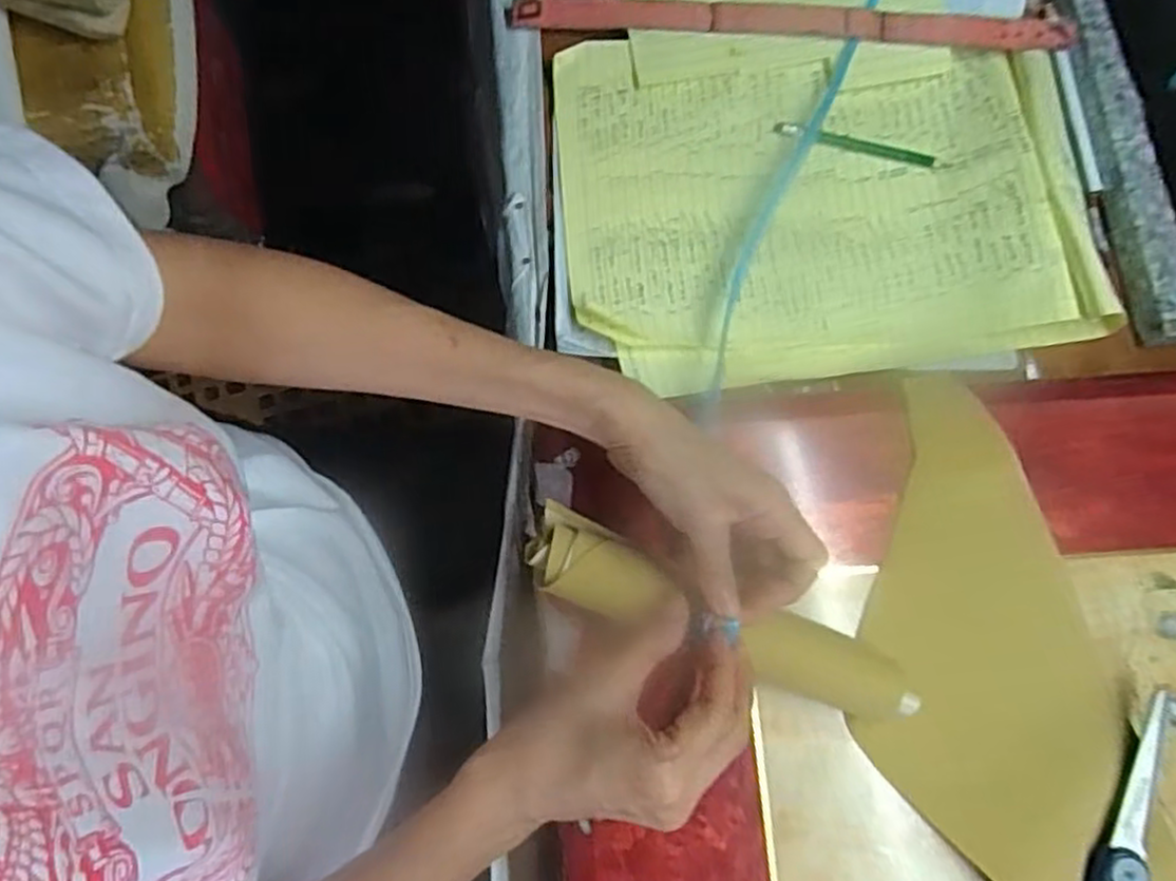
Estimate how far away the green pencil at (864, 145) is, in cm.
50.9
